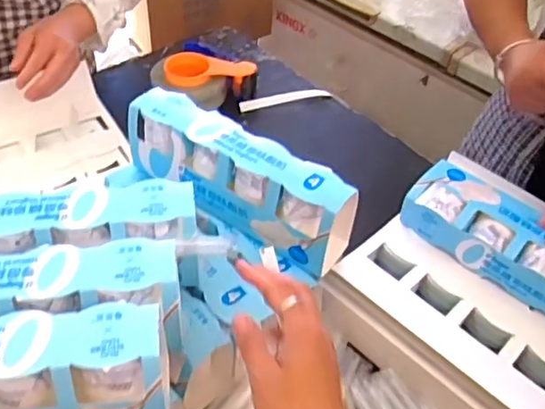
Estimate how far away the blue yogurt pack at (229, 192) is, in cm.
63.7
